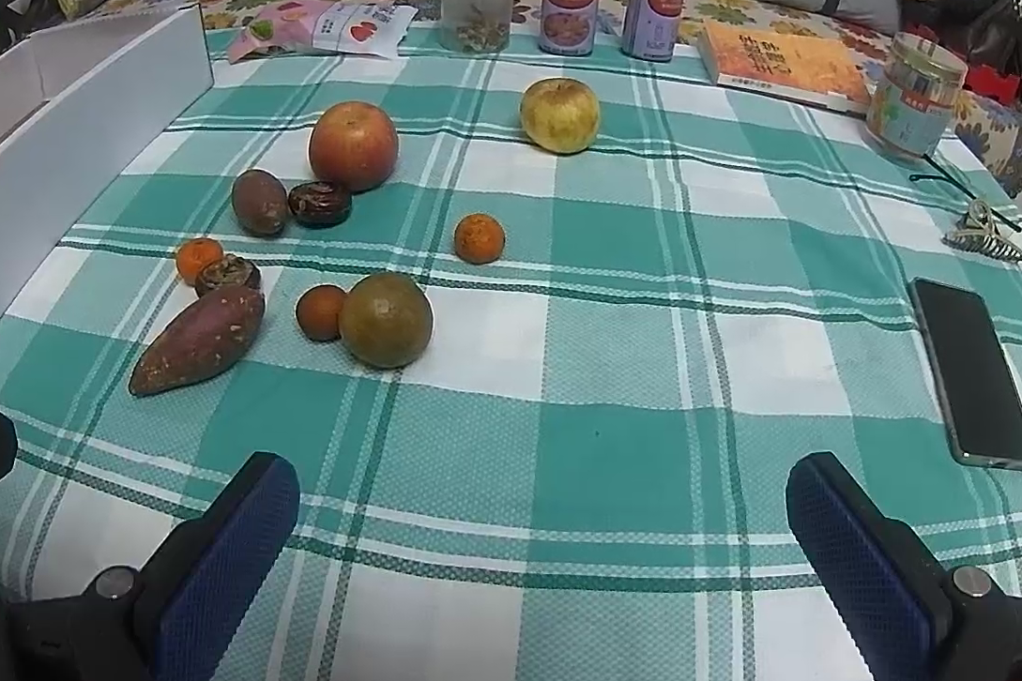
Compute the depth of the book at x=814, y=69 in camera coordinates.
24.4 inches
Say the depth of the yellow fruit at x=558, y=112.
17.2 inches
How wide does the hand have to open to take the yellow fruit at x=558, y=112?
2.5 inches
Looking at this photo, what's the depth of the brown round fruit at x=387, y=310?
10.8 inches
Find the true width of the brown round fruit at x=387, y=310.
1.8 inches
